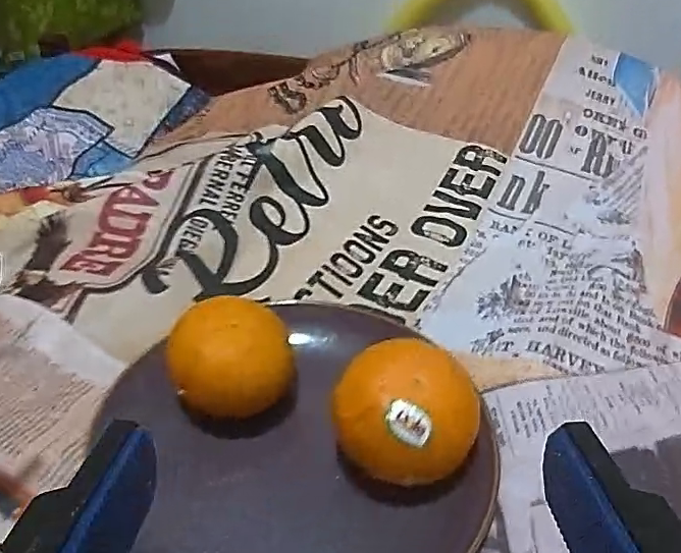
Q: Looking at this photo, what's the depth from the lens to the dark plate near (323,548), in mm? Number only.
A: 259
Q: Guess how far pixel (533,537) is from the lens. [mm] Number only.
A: 258
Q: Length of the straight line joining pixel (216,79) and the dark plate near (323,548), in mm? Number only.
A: 901
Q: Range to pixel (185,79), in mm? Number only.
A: 1034
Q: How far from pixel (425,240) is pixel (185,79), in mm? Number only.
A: 741
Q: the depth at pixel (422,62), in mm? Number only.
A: 594
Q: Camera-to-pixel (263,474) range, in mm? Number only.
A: 291
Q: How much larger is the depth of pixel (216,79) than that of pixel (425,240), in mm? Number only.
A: 562
